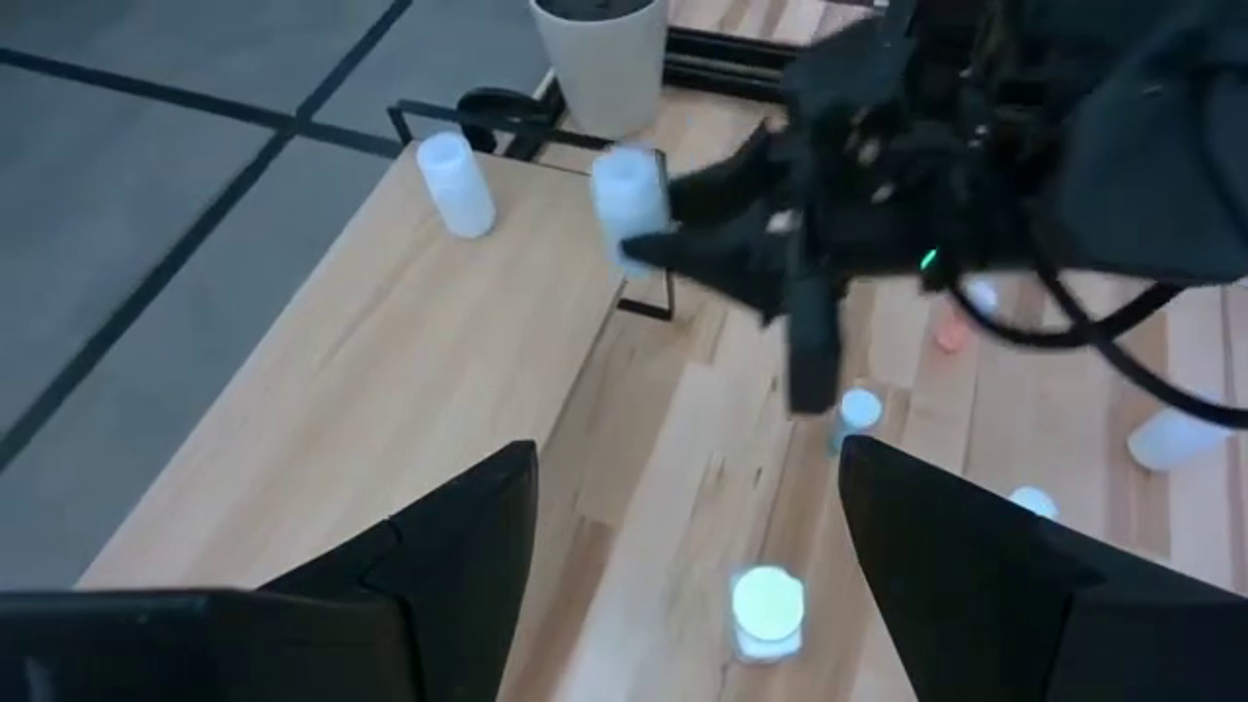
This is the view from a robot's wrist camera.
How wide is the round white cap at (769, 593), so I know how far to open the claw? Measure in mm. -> 38 millimeters
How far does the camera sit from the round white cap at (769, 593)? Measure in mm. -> 349 millimeters
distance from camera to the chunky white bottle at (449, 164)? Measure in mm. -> 366 millimeters
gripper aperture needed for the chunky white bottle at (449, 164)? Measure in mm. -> 34 millimeters
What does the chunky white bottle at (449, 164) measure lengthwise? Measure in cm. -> 6.7 centimeters
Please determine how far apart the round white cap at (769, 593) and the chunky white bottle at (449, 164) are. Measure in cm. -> 30.4 centimeters
